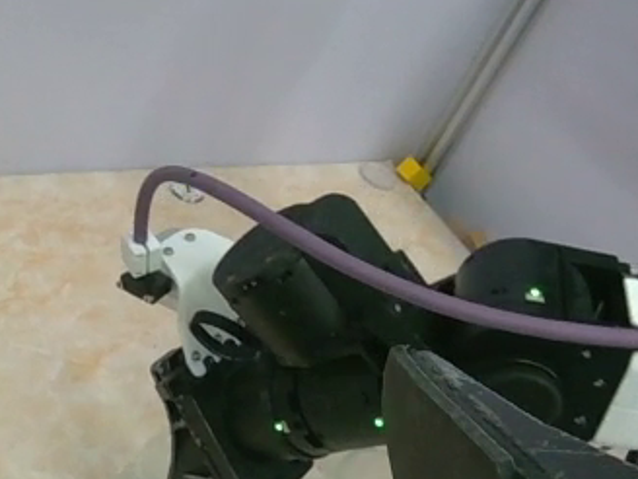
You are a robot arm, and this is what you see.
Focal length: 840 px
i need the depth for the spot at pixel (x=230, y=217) 93.9 centimeters.
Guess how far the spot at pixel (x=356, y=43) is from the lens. 98.6 centimeters.
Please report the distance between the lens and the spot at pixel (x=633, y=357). 34.2 centimeters.
